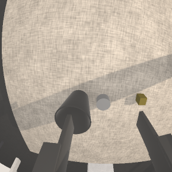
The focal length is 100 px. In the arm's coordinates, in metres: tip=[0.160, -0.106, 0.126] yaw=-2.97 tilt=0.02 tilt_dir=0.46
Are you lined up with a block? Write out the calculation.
Block: pixel (141, 99)
Spot straight below the gripper: (100, 73)
Error right in the picture ≈ 0.122 m
Error up in the picture ≈ -0.071 m
Picture right, in the arm's axes = (cos(yaw), sin(yaw)) = (cos(-2.97), sin(-2.97)) = (-0.985, -0.171)
Picture up, in the arm's axes = (-sin(yaw), cos(yaw)) = (0.171, -0.985)
Move = error right × picture right + error up × picture up = 0.122 × (-0.985, -0.171) + (-0.071) × (0.171, -0.985) = (-0.132, 0.049) m
Target = tip + move = (0.160, -0.106) + (-0.132, 0.049) = (0.028, -0.057) m
Length of the move = √((-0.132)² + 0.049²) = 0.141 m
Lined up (within 0.02 m)? 0.141 ≥ 0.02, so no
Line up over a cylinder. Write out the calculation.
Cylinder: pixel (102, 102)
Spot straight below the gripper: (100, 73)
Error right in the picture ≈ 0.005 m
Error up in the picture ≈ -0.077 m
Picture right, in the arm's axes = (cos(yaw), sin(yaw)) = (cos(-2.97), sin(-2.97)) = (-0.985, -0.171)
Picture up, in the arm's axes = (-sin(yaw), cos(yaw)) = (0.171, -0.985)
Move = error right × picture right + error up × picture up = 0.005 × (-0.985, -0.171) + (-0.077) × (0.171, -0.985) = (-0.018, 0.075) m
Target = tip + move = (0.160, -0.106) + (-0.018, 0.075) = (0.142, -0.031) m
Length of the move = √((-0.018)² + 0.075²) = 0.077 m
Lined up to begin with (within 0.02 m)? 0.077 ≥ 0.02, so no
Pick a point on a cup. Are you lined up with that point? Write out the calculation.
Cup: pixel (76, 113)
Spot straight below the gripper: (100, 73)
Error right in the picture ≈ -0.076 m
Error up in the picture ≈ -0.110 m
Picture right, in the arm's axes = (cos(yaw), sin(yaw)) = (cos(-2.97), sin(-2.97)) = (-0.985, -0.171)
Picture up, in the arm's axes = (-sin(yaw), cos(yaw)) = (0.171, -0.985)
Move = error right × picture right + error up × picture up = -0.076 × (-0.985, -0.171) + (-0.110) × (0.171, -0.985) = (0.056, 0.121) m
Target = tip + move = (0.160, -0.106) + (0.056, 0.121) = (0.216, 0.015) m
Length of the move = √(0.056² + 0.121²) = 0.133 m
Lined up (within 0.02 m)? 0.133 ≥ 0.02, so no
